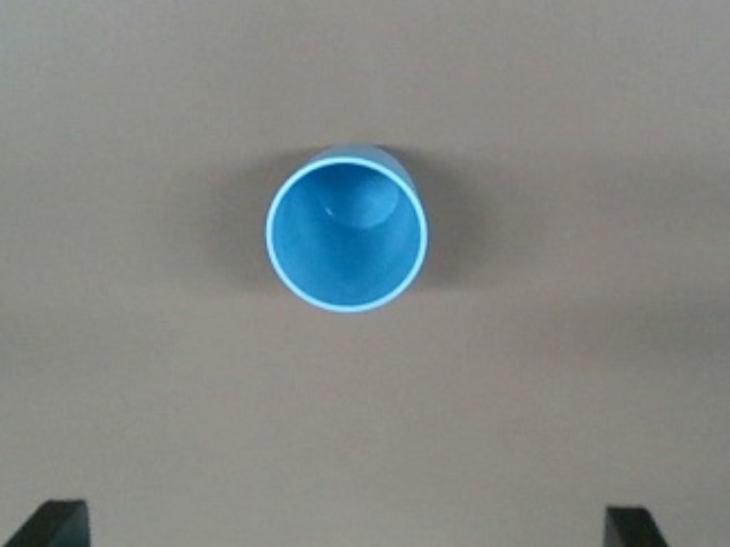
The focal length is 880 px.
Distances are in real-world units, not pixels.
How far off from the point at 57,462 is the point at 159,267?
0.154 metres

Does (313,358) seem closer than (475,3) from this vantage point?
No

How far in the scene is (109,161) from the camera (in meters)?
0.526

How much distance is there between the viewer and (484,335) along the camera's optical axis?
549 mm

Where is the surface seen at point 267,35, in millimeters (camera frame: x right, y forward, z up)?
(-55, 497, 137)

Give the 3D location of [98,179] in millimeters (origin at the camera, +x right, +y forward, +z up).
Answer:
(-159, 530, 57)

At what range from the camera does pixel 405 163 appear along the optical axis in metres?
0.517

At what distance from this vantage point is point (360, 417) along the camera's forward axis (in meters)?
0.571

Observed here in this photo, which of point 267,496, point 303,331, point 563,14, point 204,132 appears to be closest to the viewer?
point 563,14

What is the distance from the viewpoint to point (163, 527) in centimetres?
60.4

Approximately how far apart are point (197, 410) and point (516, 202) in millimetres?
243

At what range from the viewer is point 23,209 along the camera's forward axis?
53.8cm

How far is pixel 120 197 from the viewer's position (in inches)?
20.97

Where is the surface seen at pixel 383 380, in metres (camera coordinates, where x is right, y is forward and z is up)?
(0.012, 0.562, -0.067)

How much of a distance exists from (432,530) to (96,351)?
24.9cm

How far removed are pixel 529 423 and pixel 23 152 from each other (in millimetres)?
354

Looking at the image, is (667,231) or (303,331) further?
(303,331)

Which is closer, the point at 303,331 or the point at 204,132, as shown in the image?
the point at 204,132

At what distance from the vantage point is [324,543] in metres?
0.602

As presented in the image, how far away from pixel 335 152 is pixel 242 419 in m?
0.198

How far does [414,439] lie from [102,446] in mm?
203

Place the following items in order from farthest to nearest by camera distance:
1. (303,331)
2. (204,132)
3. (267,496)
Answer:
(267,496)
(303,331)
(204,132)

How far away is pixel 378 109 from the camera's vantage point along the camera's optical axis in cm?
50.8
